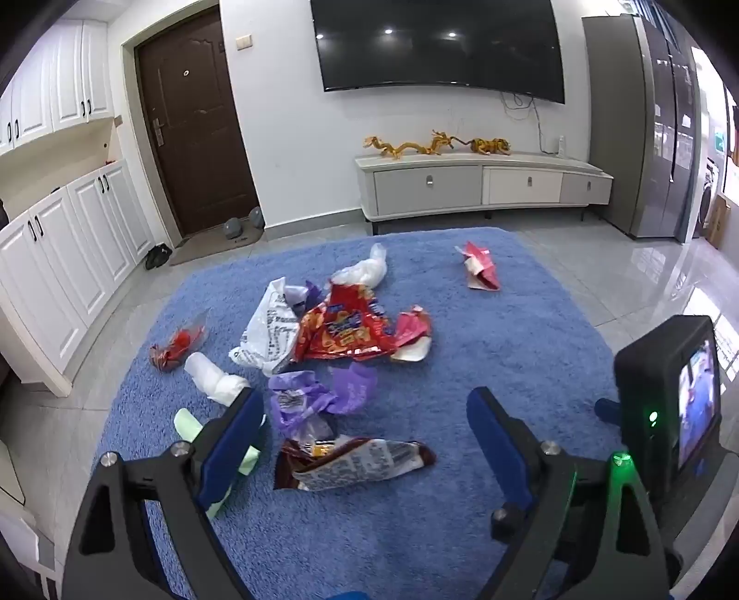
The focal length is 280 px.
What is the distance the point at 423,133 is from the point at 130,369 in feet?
5.430

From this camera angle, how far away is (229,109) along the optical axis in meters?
1.513

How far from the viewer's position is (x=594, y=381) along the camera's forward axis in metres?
0.193

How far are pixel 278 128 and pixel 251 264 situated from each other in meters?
1.250

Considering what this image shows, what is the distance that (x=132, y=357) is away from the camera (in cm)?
100.8

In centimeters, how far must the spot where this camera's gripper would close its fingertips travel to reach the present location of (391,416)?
9.5

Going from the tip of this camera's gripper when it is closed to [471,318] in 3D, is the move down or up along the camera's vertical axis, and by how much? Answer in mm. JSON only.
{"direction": "up", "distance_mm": 27}

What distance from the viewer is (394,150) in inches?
50.31

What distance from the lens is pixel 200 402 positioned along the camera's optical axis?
23.6 cm

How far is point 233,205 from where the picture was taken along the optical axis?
2012 mm

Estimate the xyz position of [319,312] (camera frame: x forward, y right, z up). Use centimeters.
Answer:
(27.0, -4.4, -0.2)

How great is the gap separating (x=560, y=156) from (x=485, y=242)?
6.149 feet

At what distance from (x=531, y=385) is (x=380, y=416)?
0.132 metres

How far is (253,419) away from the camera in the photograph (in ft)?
0.320

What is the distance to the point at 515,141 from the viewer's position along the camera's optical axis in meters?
1.400

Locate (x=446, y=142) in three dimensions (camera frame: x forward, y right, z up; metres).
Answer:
(1.296, 0.440, 0.911)

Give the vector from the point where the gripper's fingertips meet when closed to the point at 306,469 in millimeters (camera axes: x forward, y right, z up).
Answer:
(14, -34, -58)

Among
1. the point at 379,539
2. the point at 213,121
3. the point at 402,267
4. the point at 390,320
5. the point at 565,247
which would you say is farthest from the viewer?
the point at 213,121

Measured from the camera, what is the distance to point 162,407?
23.1cm

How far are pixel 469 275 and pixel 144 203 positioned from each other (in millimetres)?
2444

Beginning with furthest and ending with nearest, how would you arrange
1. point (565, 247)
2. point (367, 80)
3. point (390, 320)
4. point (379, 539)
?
point (565, 247), point (367, 80), point (390, 320), point (379, 539)

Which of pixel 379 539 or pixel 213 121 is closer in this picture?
pixel 379 539

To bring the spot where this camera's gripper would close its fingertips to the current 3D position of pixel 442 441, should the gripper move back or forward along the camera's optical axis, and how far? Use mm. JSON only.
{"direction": "forward", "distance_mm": 57}

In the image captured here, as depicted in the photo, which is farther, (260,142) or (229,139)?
(229,139)

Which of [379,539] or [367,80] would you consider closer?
[379,539]

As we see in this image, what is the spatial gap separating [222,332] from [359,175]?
1285 mm

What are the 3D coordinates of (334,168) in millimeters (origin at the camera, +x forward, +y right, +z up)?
(1441, -173, 798)
